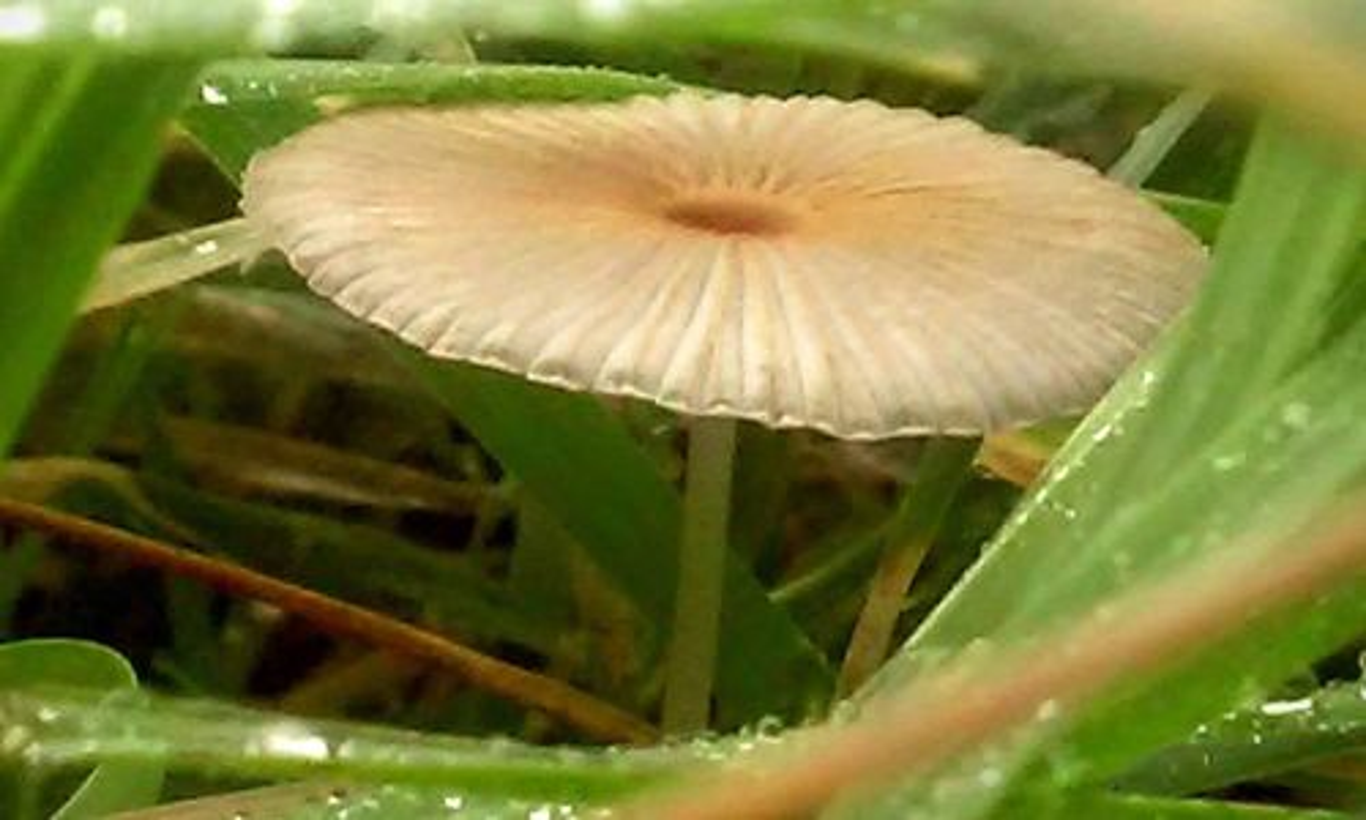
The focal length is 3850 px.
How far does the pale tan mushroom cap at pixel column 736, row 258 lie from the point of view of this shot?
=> 8.8 cm
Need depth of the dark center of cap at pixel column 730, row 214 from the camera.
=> 9.1 cm
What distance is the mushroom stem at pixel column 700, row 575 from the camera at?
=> 9.4 cm
